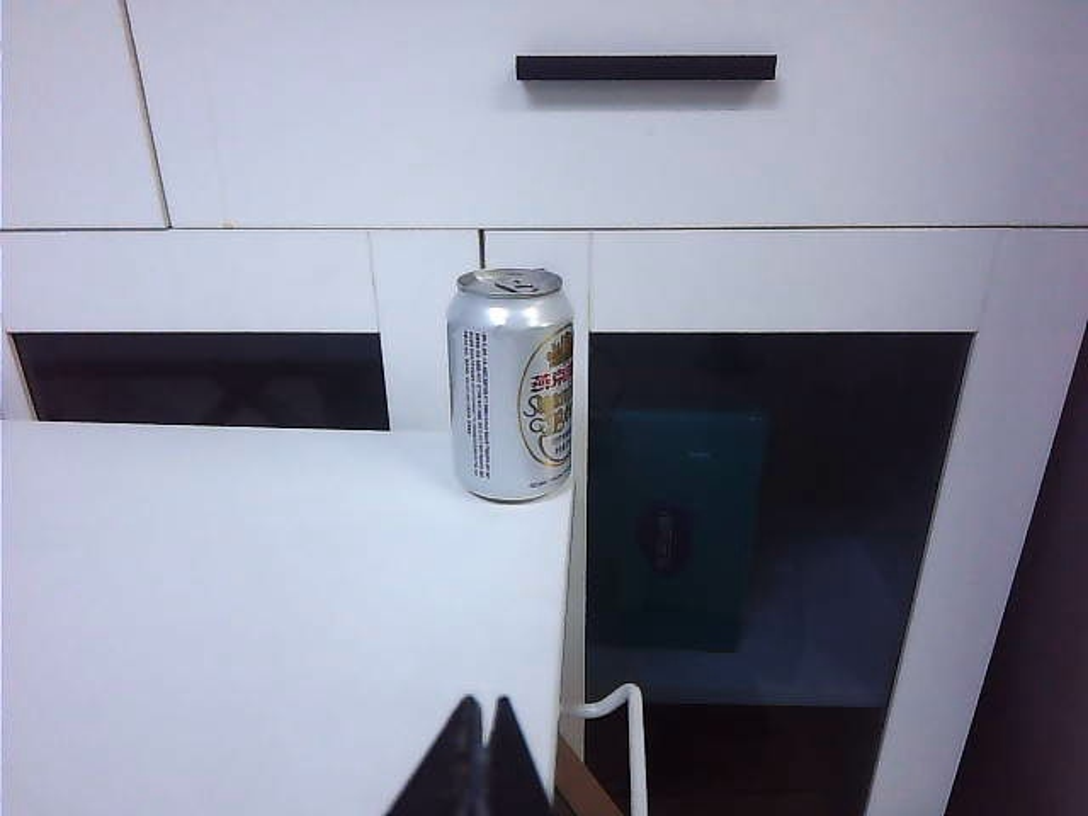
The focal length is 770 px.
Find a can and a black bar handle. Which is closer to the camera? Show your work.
Can: at (507, 318), depth ≈ 36.7 cm
Black bar handle: at (651, 67), depth ≈ 43.8 cm
Depths: 36.7 < 43.8
Closer to the camera: can
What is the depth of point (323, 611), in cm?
33.0
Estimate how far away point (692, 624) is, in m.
0.657
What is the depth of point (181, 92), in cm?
46.3
